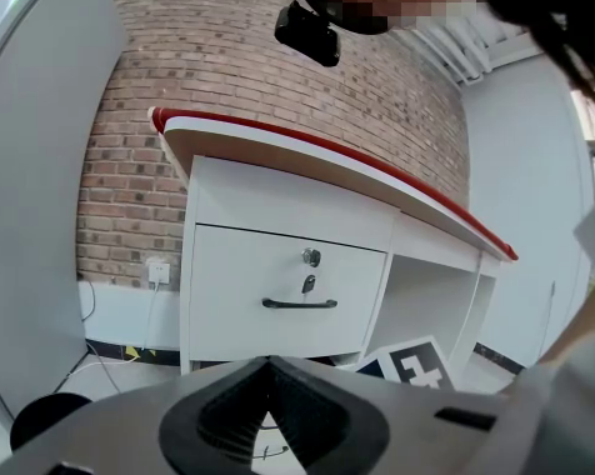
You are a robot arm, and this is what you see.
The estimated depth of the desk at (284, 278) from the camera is 24.4 cm.
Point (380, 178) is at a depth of 21.8 cm.
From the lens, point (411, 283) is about 75.6 cm away.
